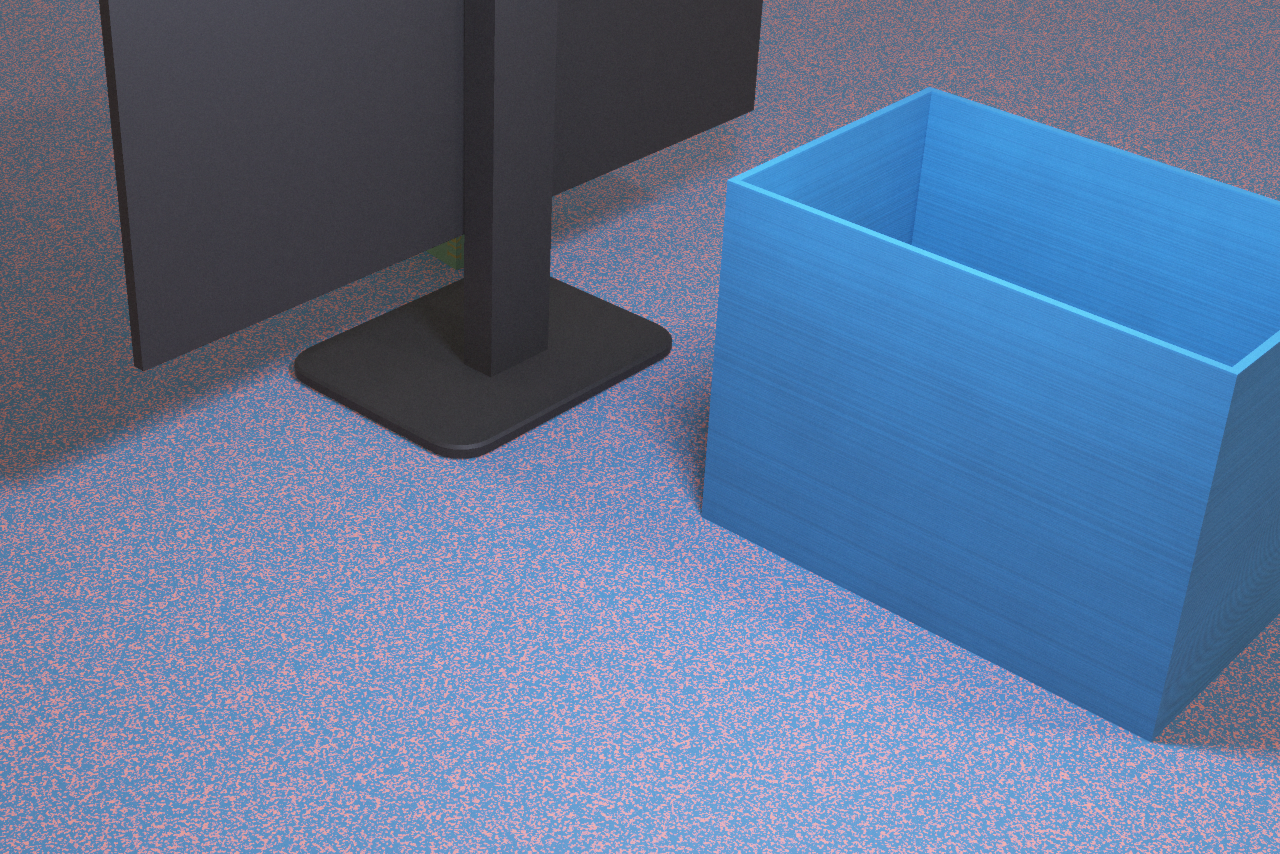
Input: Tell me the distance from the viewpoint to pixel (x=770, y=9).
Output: approximately 77.7 inches
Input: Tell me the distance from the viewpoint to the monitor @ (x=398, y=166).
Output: approximately 47.1 inches
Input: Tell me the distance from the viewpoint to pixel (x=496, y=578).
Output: approximately 44.3 inches
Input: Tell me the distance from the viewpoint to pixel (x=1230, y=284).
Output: approximately 44.1 inches
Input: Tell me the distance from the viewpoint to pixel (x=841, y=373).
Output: approximately 42.3 inches
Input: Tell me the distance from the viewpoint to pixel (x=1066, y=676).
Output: approximately 41.3 inches
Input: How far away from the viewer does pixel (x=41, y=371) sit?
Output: approximately 51.1 inches
